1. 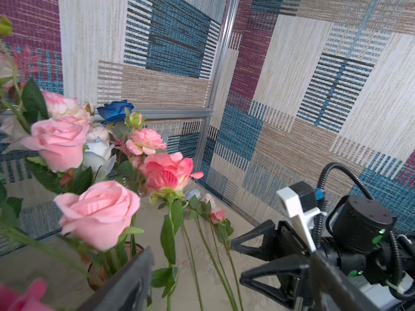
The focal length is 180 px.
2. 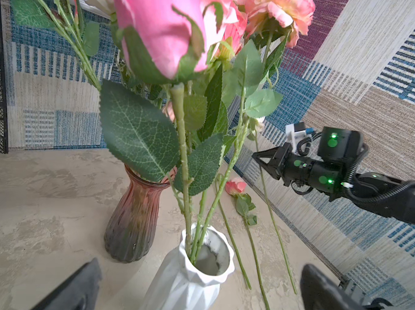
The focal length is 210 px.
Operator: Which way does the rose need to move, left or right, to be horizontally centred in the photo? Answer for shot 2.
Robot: left
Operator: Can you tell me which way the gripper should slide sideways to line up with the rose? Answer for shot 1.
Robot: left
